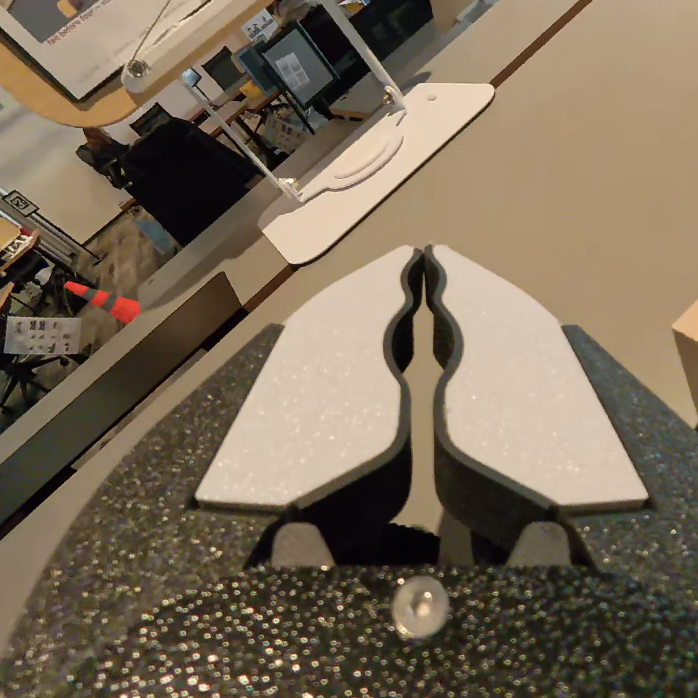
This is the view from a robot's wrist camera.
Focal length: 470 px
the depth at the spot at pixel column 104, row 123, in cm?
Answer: Roughly 37.4 centimeters
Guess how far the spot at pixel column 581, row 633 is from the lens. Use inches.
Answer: Roughly 1.9 inches
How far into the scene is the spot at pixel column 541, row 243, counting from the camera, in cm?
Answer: Roughly 22.0 centimeters
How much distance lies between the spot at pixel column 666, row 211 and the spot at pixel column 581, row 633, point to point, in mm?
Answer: Roughly 201 millimeters
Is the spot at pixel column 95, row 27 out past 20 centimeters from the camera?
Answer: Yep
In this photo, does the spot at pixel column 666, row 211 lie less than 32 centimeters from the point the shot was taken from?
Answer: Yep
